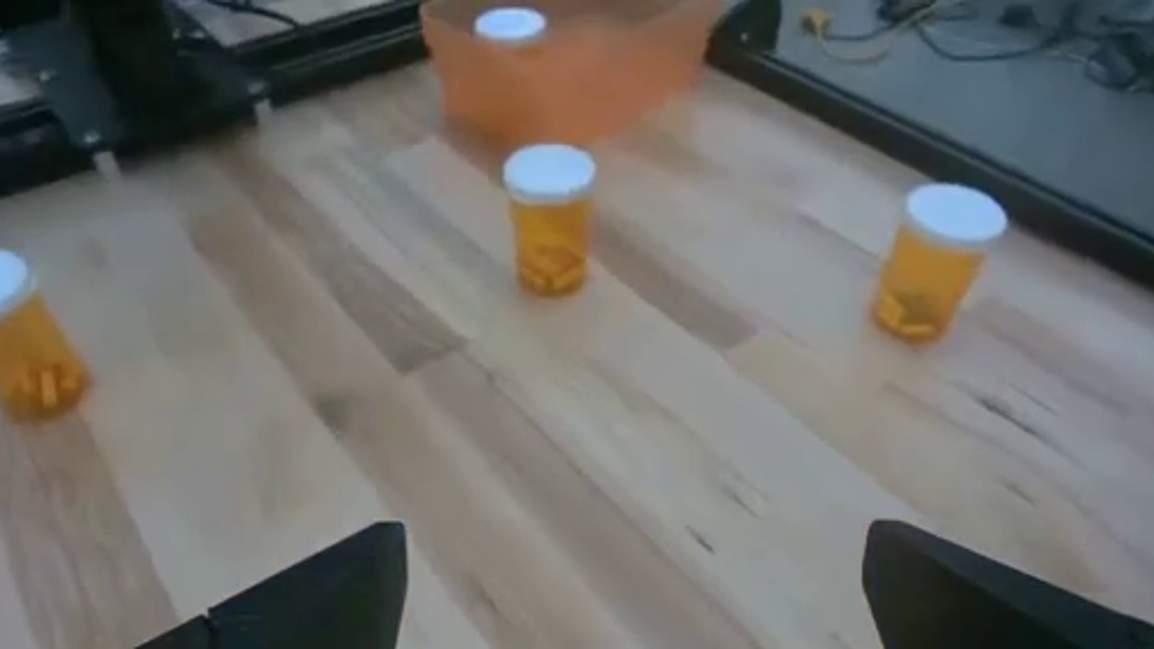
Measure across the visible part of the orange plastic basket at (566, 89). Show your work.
Actual size ≈ 18.7 cm
Edge pixels: (438, 71), (697, 71)
Size in the image = 697 - 438 = 259 px
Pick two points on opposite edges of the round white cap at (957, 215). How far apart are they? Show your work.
Actual size ≈ 4.4 cm
Edge pixels: (907, 215), (1005, 215)
Size in the image = 1005 - 907 = 98 px
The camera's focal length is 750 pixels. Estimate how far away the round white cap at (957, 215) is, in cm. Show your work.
Distance = focal length · actual size / size in the image = 750 · 4.4 / 98 = 33.7 cm
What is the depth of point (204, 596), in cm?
29.3
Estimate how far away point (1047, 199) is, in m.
0.44
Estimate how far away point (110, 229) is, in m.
0.45
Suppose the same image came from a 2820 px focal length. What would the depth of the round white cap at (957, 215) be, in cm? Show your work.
Distance = focal length · actual size / size in the image = 2820 · 4.4 / 98 = 126.6 cm
